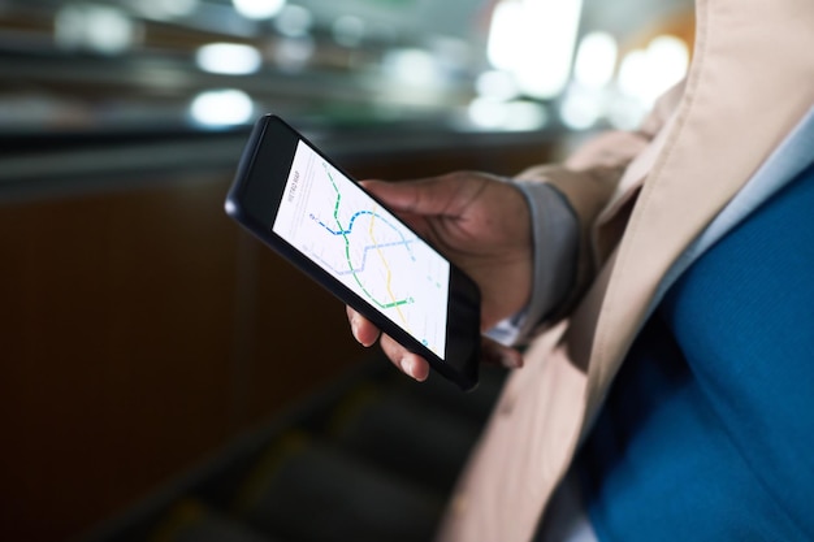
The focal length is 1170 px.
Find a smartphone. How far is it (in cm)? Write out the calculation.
Pixel: (355, 247)
Opposite edges: (243, 151), (477, 356)
Apparent size = √((477 − 243)² + (356 − 151)²) = 311 px
True size ≈ 13.0 cm
Distance from the camera = focal length × true size / apparent size = 1170 × 13.0 / 311 = 48.9 cm
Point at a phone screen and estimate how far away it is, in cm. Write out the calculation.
Pixel: (366, 247)
Opposite edges: (290, 174), (444, 325)
Apparent size = √((444 − 290)² + (325 − 174)²) = 216 px
True size ≈ 9.1 cm
Distance from the camera = focal length × true size / apparent size = 1170 × 9.1 / 216 = 49.3 cm
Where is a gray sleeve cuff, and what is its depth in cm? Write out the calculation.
Pixel: (545, 260)
Opposite edges: (525, 339), (558, 191)
Apparent size = √((558 − 525)² + (339 − 191)²) = 152 px
True size ≈ 7.2 cm
Distance from the camera = focal length × true size / apparent size = 1170 × 7.2 / 152 = 55.4 cm
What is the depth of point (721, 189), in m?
0.460
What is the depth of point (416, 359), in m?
0.482
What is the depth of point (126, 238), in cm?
71.9
